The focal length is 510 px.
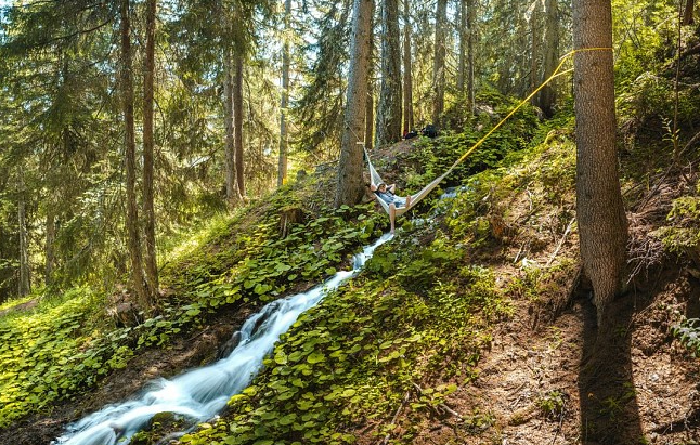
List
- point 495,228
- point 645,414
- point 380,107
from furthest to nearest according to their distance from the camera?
point 380,107, point 495,228, point 645,414

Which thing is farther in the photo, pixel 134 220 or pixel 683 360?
pixel 134 220

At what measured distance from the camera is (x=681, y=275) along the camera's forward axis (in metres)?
3.65

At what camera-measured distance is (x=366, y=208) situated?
325 inches

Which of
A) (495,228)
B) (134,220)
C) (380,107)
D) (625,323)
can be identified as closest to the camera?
(625,323)

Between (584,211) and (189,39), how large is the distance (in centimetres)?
635

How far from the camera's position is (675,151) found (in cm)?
410

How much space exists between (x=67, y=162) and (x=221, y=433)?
19.4ft

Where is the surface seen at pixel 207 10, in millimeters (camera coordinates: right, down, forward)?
(-2097, -3129, 7638)

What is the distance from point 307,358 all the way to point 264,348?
3.89 feet

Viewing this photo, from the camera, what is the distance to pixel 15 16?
7.12 metres

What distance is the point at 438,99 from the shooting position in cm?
1245

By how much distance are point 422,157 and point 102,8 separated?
18.6 ft

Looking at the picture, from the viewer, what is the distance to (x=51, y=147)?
8.49 m

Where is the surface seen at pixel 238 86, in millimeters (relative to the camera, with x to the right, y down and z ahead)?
(-2753, -3390, 12827)

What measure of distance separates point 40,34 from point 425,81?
12.1m

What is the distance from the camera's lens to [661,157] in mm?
4745

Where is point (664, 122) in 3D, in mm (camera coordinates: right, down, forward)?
(2911, -920, 4652)

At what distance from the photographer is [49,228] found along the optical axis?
15.5m

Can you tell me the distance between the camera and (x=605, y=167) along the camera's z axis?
13.0 feet

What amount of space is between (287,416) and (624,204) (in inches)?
140

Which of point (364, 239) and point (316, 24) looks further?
point (316, 24)

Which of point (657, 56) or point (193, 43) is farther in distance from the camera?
point (193, 43)
